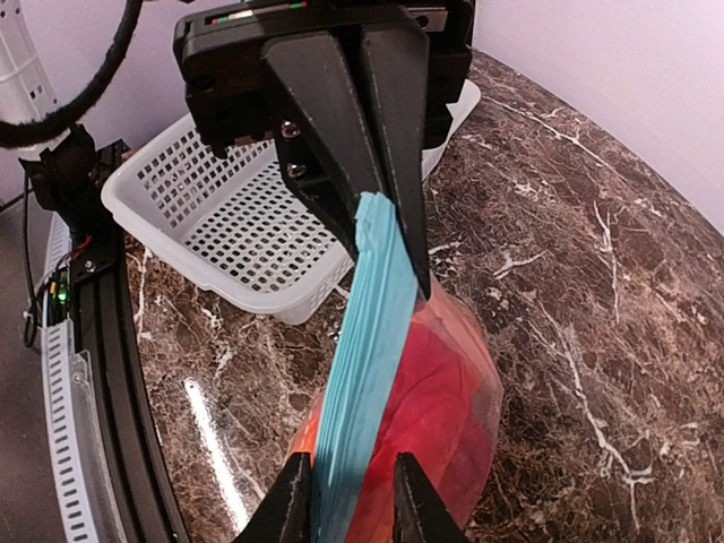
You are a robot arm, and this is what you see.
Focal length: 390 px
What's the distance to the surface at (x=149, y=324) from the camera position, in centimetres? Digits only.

35.1

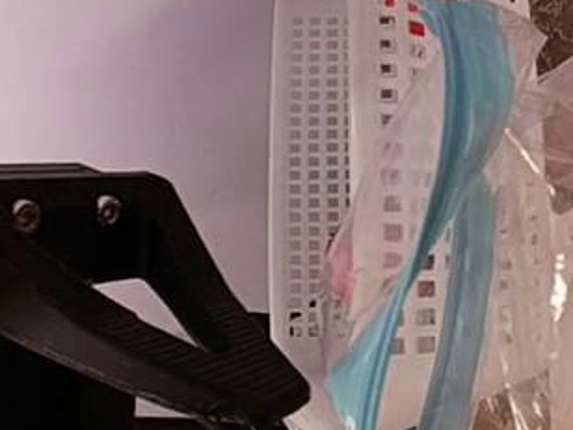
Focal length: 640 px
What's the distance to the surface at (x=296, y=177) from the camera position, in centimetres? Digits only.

47.8

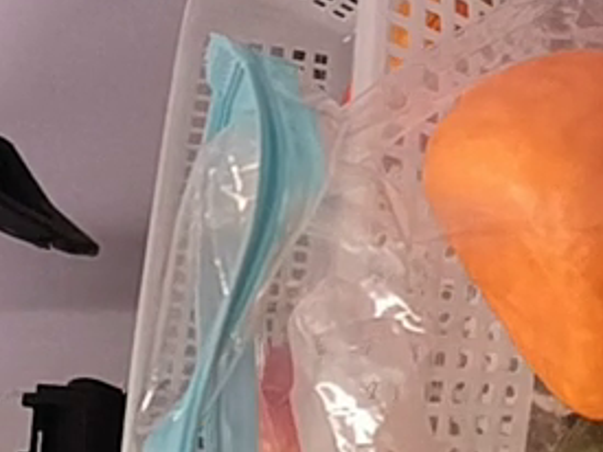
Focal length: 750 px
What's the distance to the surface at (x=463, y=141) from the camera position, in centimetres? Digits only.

15.8

